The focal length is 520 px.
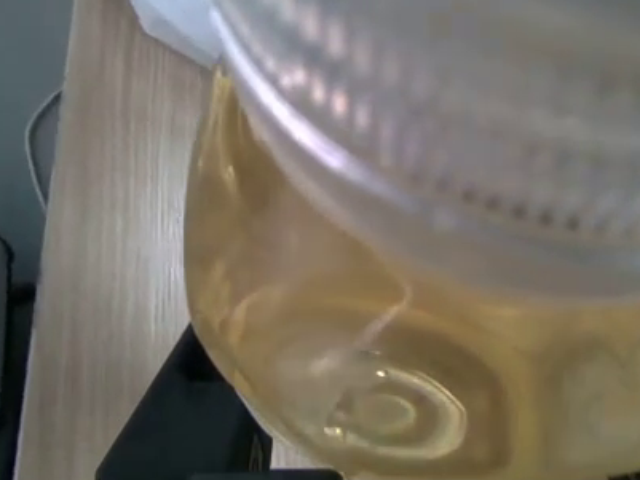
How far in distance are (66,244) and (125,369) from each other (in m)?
0.076

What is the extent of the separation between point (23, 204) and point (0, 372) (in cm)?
30.4

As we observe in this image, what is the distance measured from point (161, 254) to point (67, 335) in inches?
2.73

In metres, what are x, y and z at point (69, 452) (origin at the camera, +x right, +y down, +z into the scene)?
(-0.120, 0.103, 0.262)

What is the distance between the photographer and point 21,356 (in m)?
0.871

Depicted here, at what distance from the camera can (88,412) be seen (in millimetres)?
273

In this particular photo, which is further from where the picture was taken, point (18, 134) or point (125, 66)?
point (18, 134)

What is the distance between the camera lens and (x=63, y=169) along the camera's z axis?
1.043 feet

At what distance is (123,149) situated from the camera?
34.4cm

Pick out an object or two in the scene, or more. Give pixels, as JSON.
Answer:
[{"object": "bottle", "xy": [505, 281]}]

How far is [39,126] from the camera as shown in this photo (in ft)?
3.521

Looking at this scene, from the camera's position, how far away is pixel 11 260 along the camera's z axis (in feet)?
3.080

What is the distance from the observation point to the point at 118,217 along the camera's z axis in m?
0.323

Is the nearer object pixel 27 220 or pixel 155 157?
pixel 155 157

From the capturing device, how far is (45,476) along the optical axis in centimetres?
25.3

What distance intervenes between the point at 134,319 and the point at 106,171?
3.73 inches

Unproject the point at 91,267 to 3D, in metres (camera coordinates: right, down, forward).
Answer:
(-0.126, 0.015, 0.303)
